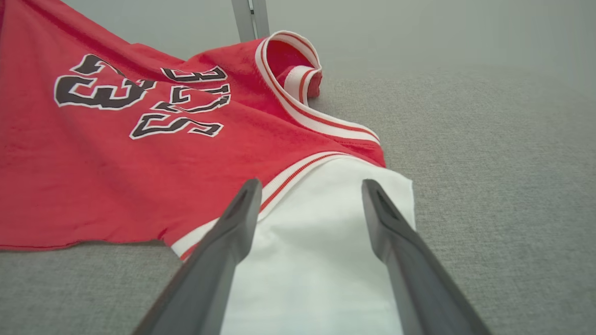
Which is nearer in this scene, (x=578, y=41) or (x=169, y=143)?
(x=169, y=143)

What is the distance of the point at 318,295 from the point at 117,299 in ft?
0.368

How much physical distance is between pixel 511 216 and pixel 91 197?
294 mm

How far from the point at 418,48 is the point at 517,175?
1.736 ft

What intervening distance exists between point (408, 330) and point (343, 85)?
0.292m

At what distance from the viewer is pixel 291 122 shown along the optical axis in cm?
21.0

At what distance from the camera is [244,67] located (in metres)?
0.235

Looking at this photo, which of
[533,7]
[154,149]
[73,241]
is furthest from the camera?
[533,7]

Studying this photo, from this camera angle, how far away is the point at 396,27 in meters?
0.578

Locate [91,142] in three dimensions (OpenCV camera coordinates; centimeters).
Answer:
(-17.2, -2.1, 20.8)

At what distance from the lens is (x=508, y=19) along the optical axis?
0.548m

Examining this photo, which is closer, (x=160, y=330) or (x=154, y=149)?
(x=160, y=330)

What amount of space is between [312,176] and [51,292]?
16.8 centimetres

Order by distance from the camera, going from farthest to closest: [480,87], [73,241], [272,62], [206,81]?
[480,87], [206,81], [272,62], [73,241]

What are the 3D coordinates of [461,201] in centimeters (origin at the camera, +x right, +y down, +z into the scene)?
(11.2, 2.3, 17.0)

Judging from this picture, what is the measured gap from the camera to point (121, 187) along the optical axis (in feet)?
0.605

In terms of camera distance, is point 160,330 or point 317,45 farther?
point 317,45

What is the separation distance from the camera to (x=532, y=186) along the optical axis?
0.579 feet

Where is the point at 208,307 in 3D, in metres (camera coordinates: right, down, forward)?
(-0.021, 0.034, 0.061)

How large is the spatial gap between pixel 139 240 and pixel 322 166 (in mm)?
124

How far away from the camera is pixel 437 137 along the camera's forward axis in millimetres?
222

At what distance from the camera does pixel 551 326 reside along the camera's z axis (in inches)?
4.56

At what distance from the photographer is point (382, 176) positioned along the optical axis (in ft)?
0.456
